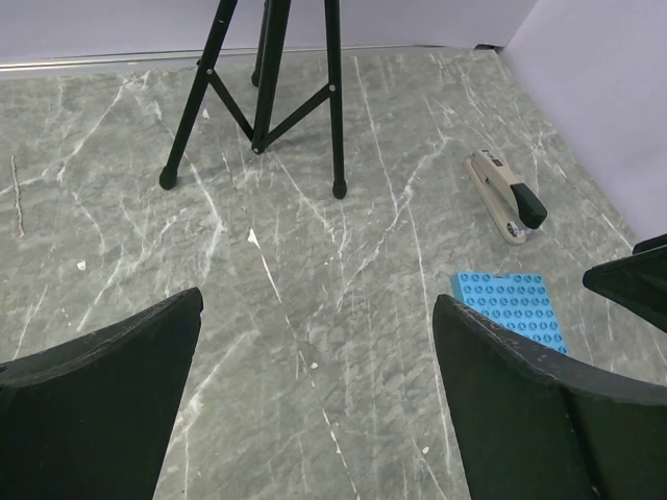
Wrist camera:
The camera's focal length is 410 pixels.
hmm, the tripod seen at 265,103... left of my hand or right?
Left.
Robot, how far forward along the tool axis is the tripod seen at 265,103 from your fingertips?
13.4 in.
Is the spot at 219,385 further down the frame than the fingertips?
Yes.
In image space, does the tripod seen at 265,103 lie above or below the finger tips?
Above.
